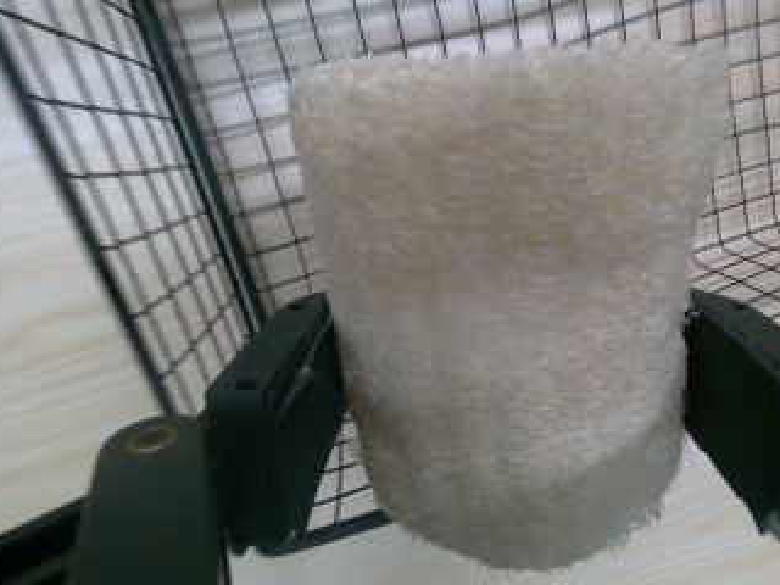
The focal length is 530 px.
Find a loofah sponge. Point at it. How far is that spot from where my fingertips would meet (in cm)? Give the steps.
Where the fingertips would meet: at (506, 327), depth ≈ 11.4 cm
Loofah sponge: at (508, 169), depth ≈ 5.9 cm
Forward = object depth - fingertip depth = 5.9 - 11.4 = -5.5 cm
Right of the fingertips ≈ -0.4 cm
Down from the fingertips ≈ -2.1 cm
Distance = √(forward² + right² + down²) = √((-5.5)² + (-0.4)² + (-2.1)²) = 5.9 cm
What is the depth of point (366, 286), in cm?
7.0
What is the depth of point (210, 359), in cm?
18.2
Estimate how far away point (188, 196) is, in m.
0.168
